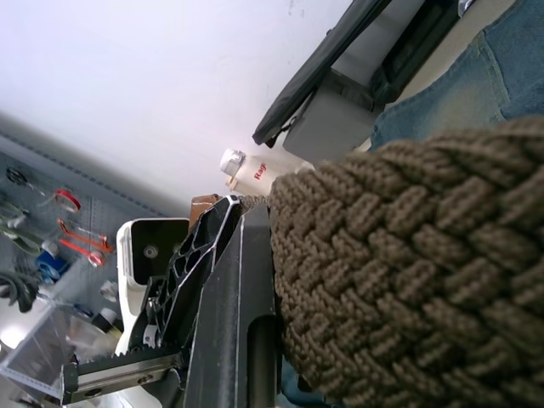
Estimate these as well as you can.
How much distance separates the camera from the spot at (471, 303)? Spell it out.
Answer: fifty-five millimetres
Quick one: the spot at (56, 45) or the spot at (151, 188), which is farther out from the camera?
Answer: the spot at (151, 188)
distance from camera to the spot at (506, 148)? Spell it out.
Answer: fifty-two millimetres
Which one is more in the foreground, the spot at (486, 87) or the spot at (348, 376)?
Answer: the spot at (348, 376)
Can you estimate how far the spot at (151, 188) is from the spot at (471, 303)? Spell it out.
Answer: one thousand forty-nine millimetres
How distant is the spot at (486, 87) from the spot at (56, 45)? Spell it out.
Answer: nine hundred thirty-eight millimetres
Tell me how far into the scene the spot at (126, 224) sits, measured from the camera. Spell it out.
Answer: one hundred eighty-eight millimetres
